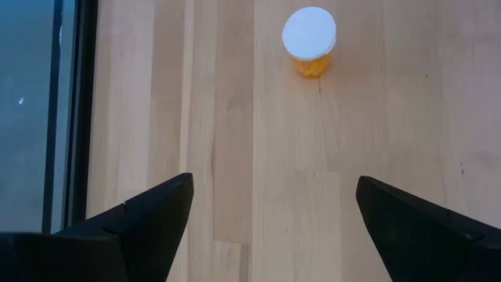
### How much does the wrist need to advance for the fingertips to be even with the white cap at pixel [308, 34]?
13.7 cm.

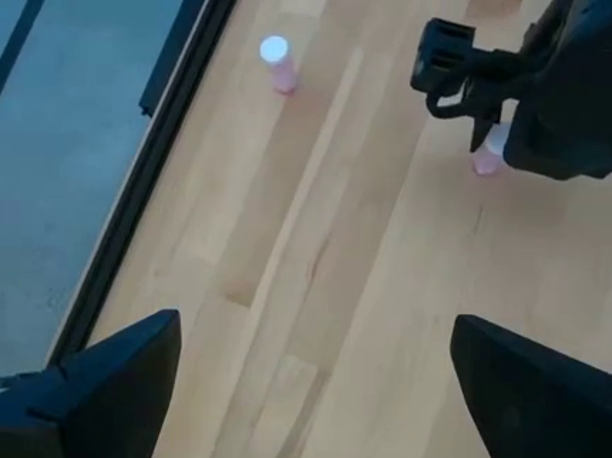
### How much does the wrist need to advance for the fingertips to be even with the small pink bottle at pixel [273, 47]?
36.7 cm.

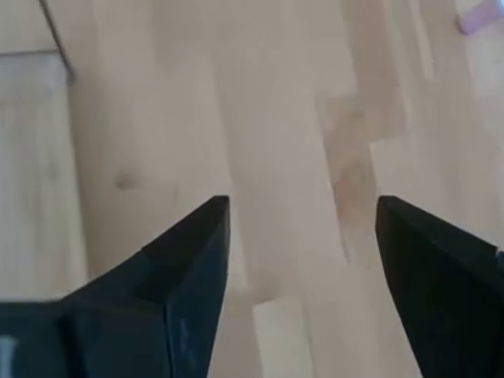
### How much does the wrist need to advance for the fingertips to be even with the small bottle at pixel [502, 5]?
33.3 cm.

